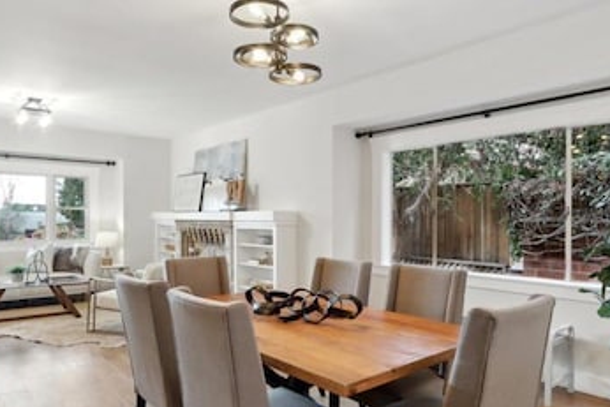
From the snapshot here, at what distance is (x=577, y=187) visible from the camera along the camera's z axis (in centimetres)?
329

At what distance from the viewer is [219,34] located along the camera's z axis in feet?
10.7

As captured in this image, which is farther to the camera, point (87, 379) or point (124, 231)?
point (124, 231)

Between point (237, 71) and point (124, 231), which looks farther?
point (124, 231)

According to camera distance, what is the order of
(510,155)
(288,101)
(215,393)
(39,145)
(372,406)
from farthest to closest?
1. (39,145)
2. (288,101)
3. (510,155)
4. (372,406)
5. (215,393)

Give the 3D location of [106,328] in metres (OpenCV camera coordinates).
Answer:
(-2.07, 1.32, 5.00)

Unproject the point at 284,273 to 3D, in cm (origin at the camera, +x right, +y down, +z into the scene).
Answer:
(-20, 72, 482)

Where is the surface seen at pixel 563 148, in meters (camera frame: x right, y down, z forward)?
(1.84, -0.38, 3.37)

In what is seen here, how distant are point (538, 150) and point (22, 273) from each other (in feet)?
17.6

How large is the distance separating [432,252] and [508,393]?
2798mm

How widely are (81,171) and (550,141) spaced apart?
20.5ft

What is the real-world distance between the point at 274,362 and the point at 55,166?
6.22m

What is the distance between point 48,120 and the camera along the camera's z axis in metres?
5.07

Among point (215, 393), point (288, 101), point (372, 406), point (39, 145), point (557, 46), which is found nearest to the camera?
point (215, 393)

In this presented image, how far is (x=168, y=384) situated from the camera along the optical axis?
2019 millimetres

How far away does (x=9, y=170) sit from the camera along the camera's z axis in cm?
654

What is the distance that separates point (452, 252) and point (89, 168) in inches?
215

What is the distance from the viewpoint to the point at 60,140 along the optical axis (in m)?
6.60

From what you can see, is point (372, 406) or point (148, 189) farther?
point (148, 189)

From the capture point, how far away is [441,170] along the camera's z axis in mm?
4200

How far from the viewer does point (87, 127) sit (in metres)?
6.56

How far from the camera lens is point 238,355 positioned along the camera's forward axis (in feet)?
4.88

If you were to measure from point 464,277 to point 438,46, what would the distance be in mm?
1782
